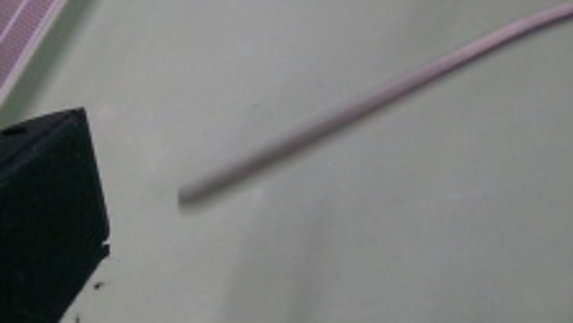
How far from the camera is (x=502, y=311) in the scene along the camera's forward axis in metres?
0.192

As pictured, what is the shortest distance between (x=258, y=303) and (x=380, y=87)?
10.2 centimetres

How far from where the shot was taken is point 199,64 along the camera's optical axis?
0.240 meters

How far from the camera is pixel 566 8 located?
24.6 cm

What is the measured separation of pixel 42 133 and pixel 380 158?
0.515 feet

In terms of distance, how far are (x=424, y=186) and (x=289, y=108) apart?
64 millimetres

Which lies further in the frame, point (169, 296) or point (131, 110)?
point (131, 110)

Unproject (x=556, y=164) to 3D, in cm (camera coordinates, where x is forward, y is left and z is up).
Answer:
(21.5, -10.9, -0.1)

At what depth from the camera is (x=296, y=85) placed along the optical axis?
234 millimetres

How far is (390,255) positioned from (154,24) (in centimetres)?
14.2

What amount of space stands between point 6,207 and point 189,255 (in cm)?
13.9

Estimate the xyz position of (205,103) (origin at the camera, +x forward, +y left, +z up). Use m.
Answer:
(0.232, 0.033, 0.024)

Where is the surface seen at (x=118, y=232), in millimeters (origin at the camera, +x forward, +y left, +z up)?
(211, 62, -27)

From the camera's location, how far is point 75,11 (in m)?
0.247

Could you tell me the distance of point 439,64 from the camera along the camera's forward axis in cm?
23.5

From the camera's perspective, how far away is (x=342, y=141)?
22.3 cm

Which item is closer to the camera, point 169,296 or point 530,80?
point 169,296

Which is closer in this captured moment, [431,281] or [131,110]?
[431,281]

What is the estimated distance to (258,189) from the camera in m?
0.216

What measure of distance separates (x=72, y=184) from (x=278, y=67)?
0.541ft

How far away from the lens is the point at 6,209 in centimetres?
7.0
